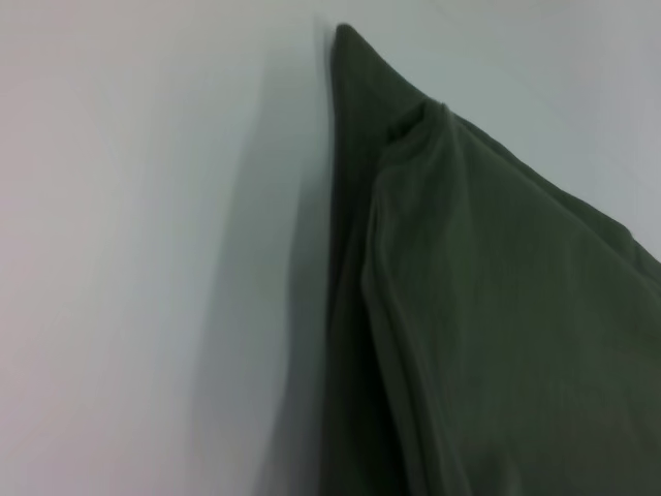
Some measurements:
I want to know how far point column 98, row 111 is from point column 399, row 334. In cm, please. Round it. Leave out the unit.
12
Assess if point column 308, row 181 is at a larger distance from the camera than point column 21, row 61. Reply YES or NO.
YES
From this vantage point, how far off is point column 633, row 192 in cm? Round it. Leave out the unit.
46
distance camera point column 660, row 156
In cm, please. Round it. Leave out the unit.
54
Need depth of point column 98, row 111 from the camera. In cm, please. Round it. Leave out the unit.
18
